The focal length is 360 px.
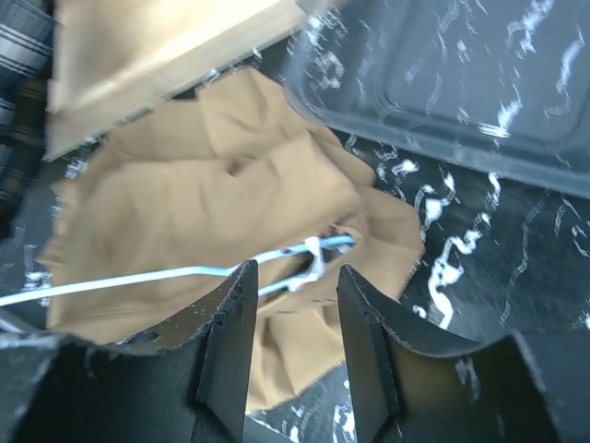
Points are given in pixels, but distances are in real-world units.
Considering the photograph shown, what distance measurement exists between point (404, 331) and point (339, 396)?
11.60 inches

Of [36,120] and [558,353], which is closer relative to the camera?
[558,353]

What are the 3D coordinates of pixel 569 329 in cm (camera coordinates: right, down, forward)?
(22.2, 8.5, 29.3)

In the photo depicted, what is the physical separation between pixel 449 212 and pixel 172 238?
0.896 ft

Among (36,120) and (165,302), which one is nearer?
(165,302)

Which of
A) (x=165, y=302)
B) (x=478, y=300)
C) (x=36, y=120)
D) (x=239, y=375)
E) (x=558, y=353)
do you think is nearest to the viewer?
(x=558, y=353)

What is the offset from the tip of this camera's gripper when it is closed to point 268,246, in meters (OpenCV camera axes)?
(-0.025, 0.000, 0.171)

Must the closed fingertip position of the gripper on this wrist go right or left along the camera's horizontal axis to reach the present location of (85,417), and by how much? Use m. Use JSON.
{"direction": "left", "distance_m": 0.021}

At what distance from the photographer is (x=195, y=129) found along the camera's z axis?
42.8 centimetres

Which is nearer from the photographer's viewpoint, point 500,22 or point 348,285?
point 348,285

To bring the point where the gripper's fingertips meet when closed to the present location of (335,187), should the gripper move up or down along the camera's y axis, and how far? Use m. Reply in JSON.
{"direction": "up", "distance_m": 0.049}

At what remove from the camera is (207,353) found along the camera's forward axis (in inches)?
2.92

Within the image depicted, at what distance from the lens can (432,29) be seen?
14.36 inches

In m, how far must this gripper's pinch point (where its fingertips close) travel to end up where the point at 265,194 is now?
0.196

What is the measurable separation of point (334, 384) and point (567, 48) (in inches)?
14.82

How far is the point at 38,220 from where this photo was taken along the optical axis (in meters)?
0.494

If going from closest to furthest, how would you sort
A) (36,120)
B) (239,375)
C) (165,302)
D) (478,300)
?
(239,375)
(478,300)
(165,302)
(36,120)

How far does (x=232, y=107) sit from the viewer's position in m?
0.400

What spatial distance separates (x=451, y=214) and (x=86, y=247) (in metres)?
0.376

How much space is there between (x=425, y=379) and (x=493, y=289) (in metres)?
0.307

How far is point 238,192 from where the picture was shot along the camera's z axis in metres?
0.349

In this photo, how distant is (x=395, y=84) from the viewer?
36.8 centimetres

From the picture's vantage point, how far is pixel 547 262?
12.00 inches

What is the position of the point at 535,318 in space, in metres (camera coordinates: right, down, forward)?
(0.200, 0.079, 0.302)

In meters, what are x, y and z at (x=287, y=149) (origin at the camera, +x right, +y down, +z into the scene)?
(-0.010, -0.069, 0.329)

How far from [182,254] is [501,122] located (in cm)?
33.1

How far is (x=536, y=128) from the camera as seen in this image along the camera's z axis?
12.69 inches
